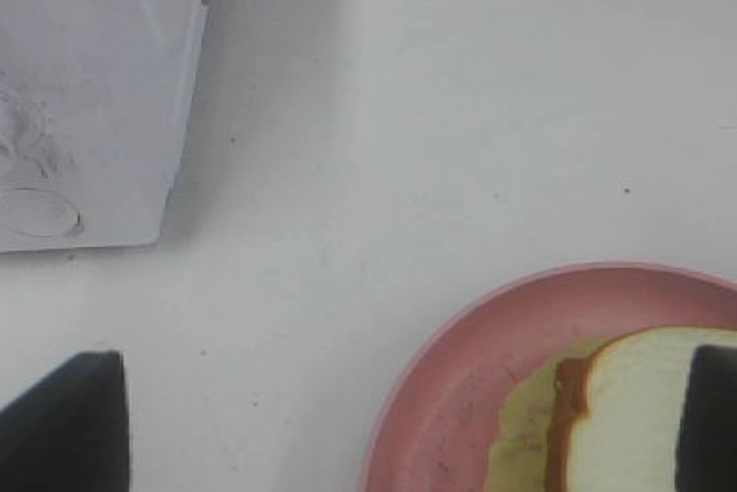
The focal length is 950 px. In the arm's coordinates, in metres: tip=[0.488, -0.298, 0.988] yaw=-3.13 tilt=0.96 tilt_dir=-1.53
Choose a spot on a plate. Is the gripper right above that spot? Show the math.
Plate: at (430, 458)
Where the gripper would land: below the picture
Error right in the picture: about 0.007 m
Error up in the picture: about 0.073 m
Picture right, in the arm's axes = (cos(yaw), sin(yaw)) = (cos(-3.13), sin(-3.13)) = (-1.000, -0.012)
Picture up, in the arm's axes = (-sin(yaw), cos(yaw)) = (0.012, -1.000)
Move = error right * picture right + error up * picture up = 0.007 * (-1.000, -0.012) + 0.073 * (0.012, -1.000) = (-0.006, -0.073) m
New position = tip + move = (0.488, -0.298) + (-0.006, -0.073) = (0.482, -0.371) m
Distance to move = sqrt((-0.006)^2 + (-0.073)^2) = 0.073 m
Lined up (within 0.02 m)? 0.073 >= 0.02, so no
